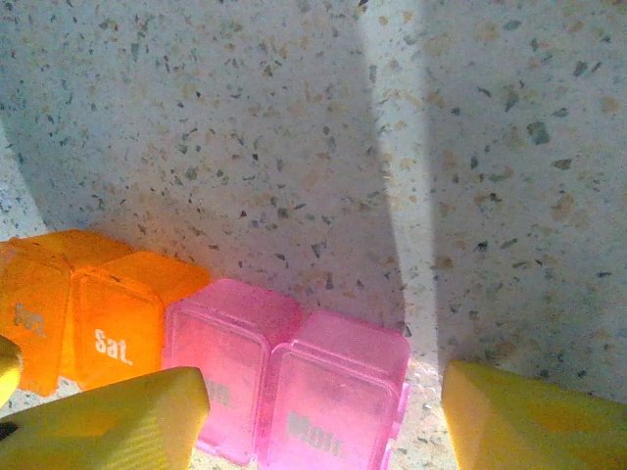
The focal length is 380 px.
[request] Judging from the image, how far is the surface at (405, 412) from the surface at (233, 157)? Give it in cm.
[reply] 8.0 centimetres.
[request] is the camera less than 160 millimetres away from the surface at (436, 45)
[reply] Yes.
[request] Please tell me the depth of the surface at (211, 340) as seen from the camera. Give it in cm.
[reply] 8.9 centimetres.
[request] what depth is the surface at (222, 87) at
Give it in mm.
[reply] 96 millimetres.
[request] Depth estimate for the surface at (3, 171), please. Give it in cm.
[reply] 13.3 centimetres.
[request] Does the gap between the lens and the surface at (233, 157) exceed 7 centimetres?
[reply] Yes.
